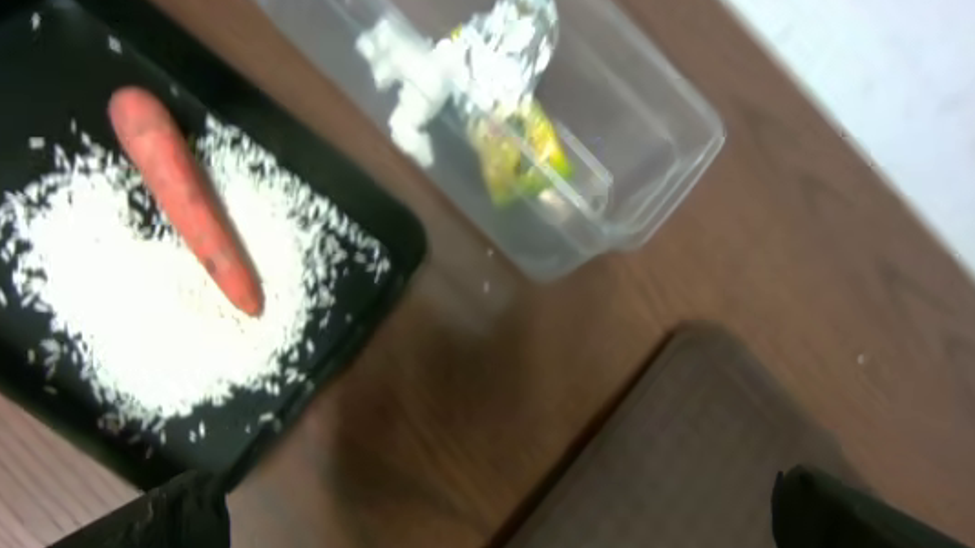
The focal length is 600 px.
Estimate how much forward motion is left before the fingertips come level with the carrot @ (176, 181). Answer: Approximately 8.8 inches.
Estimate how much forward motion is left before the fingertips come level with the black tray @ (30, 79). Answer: Approximately 10.2 inches.
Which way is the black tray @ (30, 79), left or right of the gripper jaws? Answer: Left.
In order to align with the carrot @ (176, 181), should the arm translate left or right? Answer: Left.
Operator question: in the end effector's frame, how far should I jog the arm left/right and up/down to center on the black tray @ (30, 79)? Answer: Left by 9.8 inches and up by 1.4 inches.
